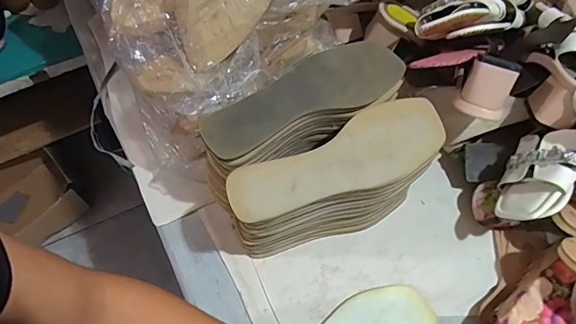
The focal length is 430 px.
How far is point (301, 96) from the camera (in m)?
0.462
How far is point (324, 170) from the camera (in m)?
0.428
